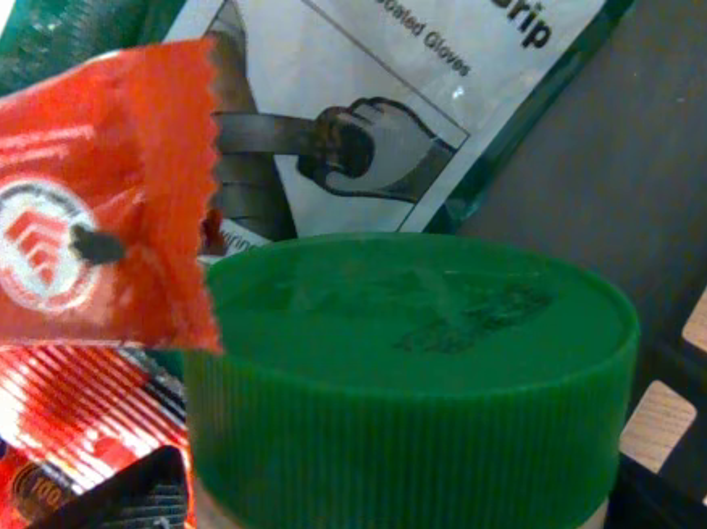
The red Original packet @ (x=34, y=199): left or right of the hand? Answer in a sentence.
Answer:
For alignment with the red Original packet @ (x=34, y=199), the direction of travel is left.
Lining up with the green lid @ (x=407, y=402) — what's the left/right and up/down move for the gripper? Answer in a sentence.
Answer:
The alignment correction needed for the green lid @ (x=407, y=402) in the gripper's frame is 0.1in to the right and 1.5in up.
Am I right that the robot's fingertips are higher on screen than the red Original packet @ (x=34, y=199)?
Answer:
No.
